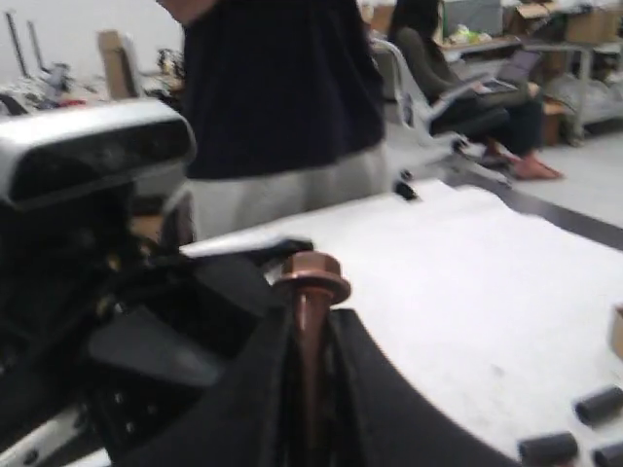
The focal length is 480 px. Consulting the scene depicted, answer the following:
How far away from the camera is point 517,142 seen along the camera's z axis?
8.881 ft

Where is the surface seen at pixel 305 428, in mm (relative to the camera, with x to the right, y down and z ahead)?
(-1, 48, 105)

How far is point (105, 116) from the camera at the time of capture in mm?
179

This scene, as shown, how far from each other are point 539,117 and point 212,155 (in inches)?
96.31

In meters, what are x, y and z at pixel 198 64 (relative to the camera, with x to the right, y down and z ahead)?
(-0.157, -0.205, 0.665)

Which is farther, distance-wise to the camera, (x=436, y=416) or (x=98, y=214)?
(x=98, y=214)

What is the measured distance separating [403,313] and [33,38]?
3994mm

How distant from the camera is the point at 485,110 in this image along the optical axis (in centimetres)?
253.4

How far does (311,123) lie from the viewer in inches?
27.89

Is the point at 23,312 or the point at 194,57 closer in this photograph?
the point at 23,312

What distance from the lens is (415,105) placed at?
8.595 ft

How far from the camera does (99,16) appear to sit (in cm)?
368.4

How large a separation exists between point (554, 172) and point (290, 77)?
8.252 ft

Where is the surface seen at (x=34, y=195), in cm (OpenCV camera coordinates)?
(-9.8, -0.6, 17.0)

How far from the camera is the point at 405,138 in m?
3.573

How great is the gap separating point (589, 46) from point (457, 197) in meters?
3.066

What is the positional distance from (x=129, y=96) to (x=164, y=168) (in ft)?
6.548

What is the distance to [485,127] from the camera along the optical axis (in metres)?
2.571

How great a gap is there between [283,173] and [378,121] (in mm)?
179

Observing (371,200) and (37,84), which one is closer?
(371,200)

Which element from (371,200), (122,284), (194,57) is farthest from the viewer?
(371,200)

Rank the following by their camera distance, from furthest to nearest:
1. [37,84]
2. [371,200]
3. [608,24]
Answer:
[608,24] → [37,84] → [371,200]

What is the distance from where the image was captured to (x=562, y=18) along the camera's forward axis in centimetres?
325.9
